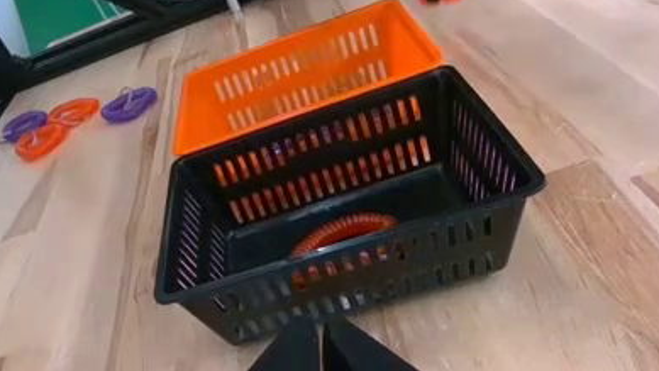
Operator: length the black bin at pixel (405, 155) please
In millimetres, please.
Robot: Best guess, 155 millimetres.
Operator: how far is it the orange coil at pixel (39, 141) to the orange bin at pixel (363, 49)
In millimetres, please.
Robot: Looks like 331 millimetres.
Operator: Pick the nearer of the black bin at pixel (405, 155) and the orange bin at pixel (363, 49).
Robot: That would be the black bin.
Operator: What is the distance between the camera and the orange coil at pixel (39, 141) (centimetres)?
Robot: The depth is 53.6 centimetres.
